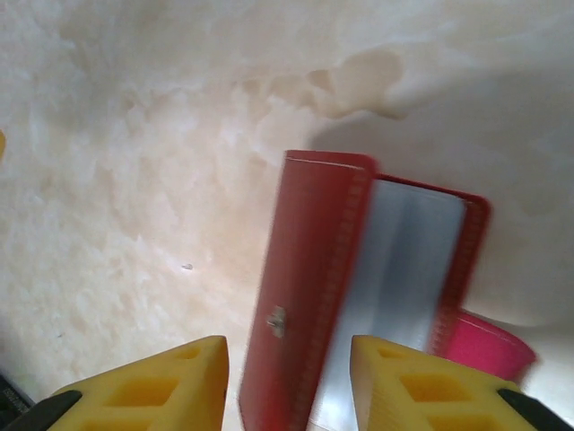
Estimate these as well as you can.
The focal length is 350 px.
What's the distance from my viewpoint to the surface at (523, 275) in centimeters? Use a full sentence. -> The estimated depth of the surface at (523, 275) from the camera is 11.7 cm.
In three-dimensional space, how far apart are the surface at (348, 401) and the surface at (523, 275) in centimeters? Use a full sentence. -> Taking depth into account, the surface at (348, 401) and the surface at (523, 275) are 8.3 cm apart.
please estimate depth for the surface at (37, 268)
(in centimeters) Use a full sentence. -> The camera is separated from the surface at (37, 268) by 29.2 cm.
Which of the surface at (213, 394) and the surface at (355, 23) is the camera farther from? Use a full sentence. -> Given the surface at (213, 394) and the surface at (355, 23), the farther one from the lens is the surface at (355, 23).
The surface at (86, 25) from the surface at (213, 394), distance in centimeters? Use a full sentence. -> A straight line from the surface at (86, 25) to the surface at (213, 394) would be 26.3 cm long.
